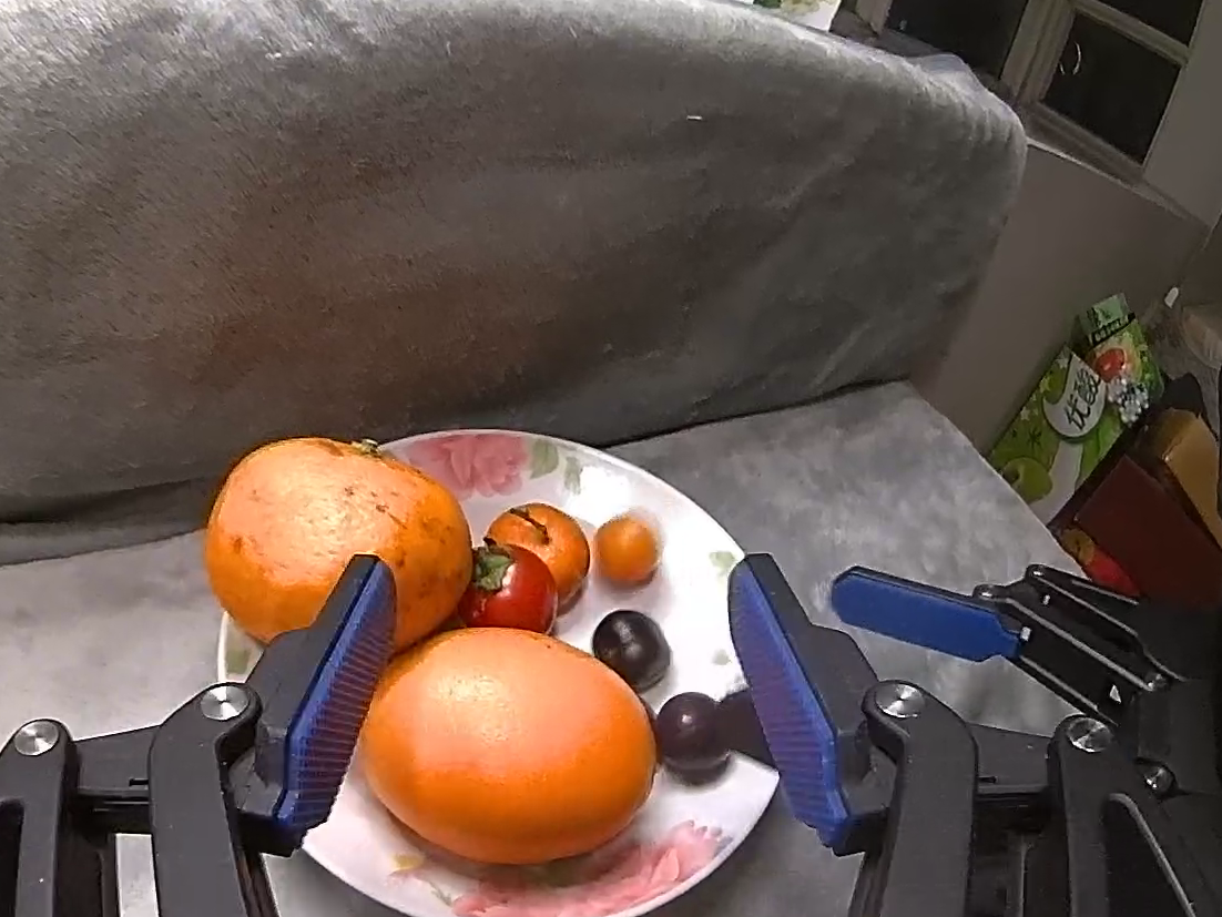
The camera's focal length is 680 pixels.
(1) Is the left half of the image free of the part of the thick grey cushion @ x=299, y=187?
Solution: no
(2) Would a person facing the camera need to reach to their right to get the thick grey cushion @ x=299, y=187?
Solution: yes
